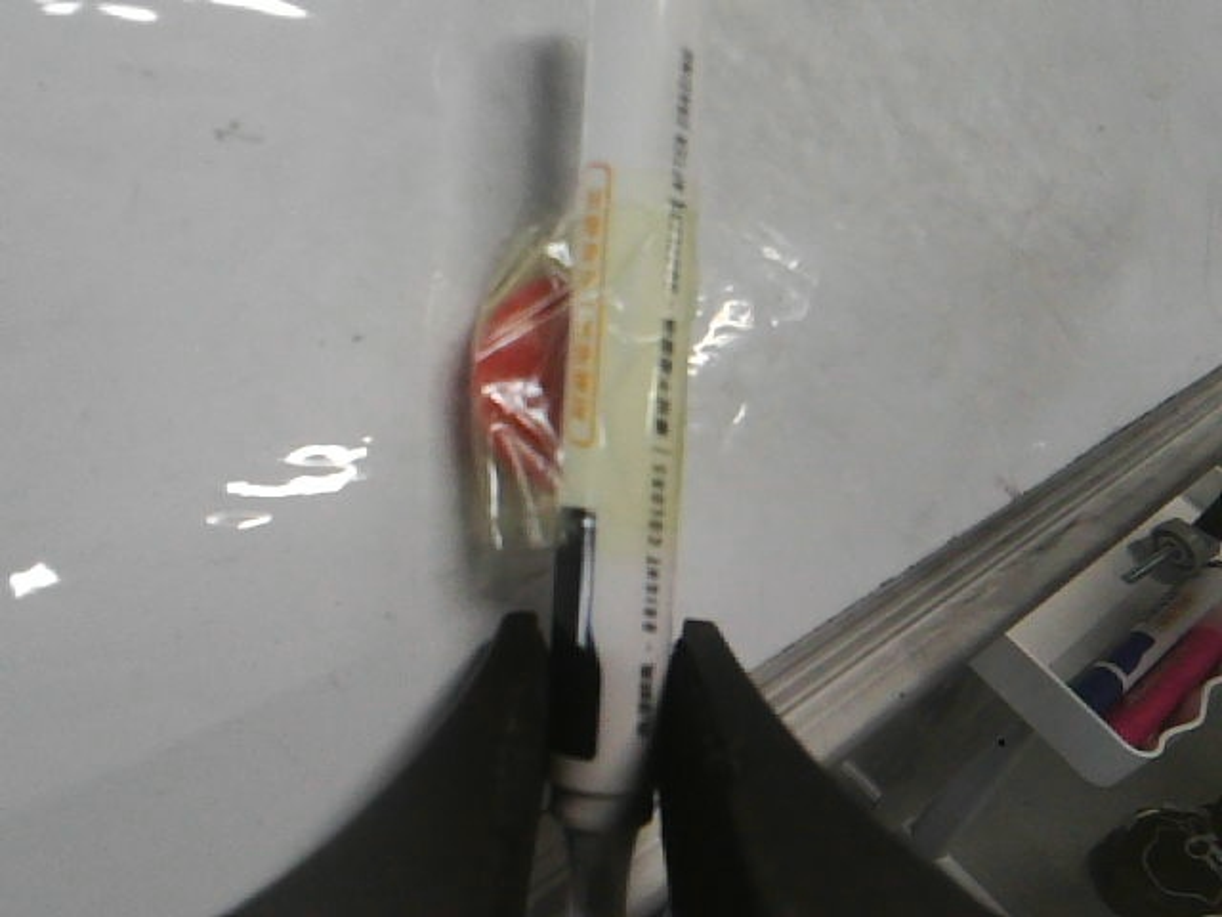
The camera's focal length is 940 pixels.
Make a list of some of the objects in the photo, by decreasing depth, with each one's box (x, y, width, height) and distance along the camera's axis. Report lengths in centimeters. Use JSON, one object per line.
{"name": "white drawer organizer", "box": [972, 497, 250, 290], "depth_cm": 36.7}
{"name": "red marker", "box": [1107, 608, 115, 141], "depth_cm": 36.4}
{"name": "red plastic wrapper", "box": [470, 233, 99, 315], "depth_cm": 12.3}

